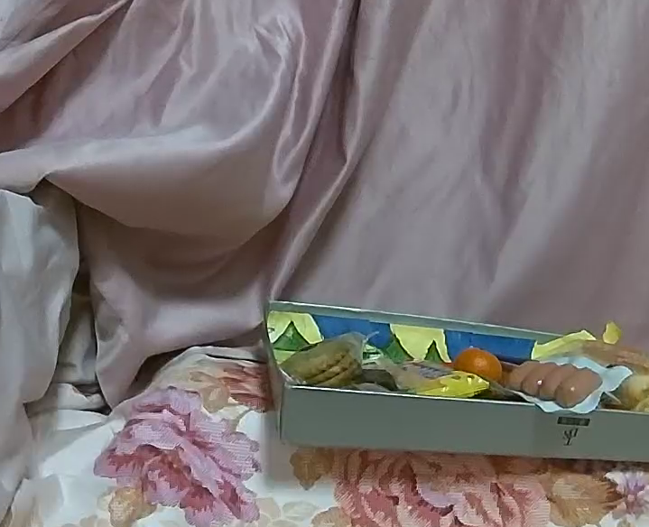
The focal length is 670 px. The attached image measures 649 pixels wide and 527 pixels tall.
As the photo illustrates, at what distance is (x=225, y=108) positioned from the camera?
58.3 cm

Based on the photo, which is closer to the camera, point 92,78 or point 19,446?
point 19,446

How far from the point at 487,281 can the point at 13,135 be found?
507mm

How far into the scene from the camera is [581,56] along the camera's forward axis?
0.70 metres

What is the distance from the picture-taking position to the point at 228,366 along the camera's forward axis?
505mm

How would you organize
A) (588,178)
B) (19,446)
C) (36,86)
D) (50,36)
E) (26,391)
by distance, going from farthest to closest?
(588,178), (36,86), (50,36), (26,391), (19,446)

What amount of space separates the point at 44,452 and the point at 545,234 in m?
0.56

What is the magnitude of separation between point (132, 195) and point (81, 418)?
0.17 metres

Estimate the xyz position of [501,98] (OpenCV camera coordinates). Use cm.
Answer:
(20.2, -19.4, 74.2)

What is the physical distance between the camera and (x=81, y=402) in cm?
48.9

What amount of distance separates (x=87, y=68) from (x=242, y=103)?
15.3 centimetres

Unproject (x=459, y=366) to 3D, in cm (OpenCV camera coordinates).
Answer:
(9.4, 6.8, 45.5)

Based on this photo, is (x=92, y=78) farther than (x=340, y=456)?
Yes

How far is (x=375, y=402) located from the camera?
37.5 cm

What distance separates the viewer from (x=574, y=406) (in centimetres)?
38.2

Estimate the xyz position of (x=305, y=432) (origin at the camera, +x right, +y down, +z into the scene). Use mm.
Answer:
(-10, 95, 374)

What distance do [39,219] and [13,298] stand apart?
0.07 m

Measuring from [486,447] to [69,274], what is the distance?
302 millimetres

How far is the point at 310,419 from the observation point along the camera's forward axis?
0.37 metres

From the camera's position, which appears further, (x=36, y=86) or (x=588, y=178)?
(x=588, y=178)

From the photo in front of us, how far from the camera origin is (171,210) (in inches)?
19.65

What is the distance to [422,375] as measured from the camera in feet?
1.42

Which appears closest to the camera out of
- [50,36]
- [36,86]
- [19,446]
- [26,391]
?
[19,446]
